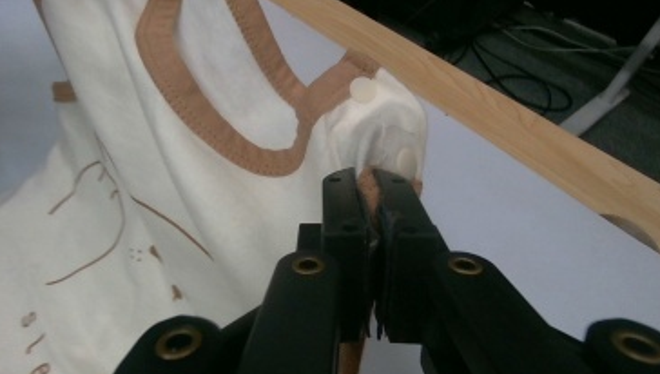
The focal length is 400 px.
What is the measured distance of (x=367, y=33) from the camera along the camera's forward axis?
1.446 feet

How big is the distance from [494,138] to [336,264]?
0.310 metres

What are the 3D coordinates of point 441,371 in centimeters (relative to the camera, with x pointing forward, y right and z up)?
(6.7, 1.9, -3.1)

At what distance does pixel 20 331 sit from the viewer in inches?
7.27

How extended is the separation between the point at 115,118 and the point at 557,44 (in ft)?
6.559

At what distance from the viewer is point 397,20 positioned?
1527mm

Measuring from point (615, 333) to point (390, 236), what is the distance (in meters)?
0.037

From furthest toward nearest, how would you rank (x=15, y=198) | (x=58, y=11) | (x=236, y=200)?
(x=15, y=198), (x=58, y=11), (x=236, y=200)

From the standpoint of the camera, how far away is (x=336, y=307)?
0.061 meters

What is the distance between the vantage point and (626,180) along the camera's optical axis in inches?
12.59

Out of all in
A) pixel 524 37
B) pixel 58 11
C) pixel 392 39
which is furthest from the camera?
pixel 524 37

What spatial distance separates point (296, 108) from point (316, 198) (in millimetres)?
40

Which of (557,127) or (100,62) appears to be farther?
(557,127)

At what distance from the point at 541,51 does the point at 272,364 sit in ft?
6.402

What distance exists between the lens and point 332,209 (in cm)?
8.5

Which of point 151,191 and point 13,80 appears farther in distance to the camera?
point 13,80

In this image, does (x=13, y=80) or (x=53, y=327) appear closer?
(x=53, y=327)

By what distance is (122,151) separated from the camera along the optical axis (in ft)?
0.492

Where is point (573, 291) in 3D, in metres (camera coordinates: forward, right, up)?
(0.226, 0.139, -0.059)

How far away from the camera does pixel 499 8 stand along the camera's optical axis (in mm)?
1697

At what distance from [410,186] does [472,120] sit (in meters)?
0.287

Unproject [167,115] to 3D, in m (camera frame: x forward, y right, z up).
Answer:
(0.133, -0.055, 0.024)

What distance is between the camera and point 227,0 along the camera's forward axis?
0.154 m
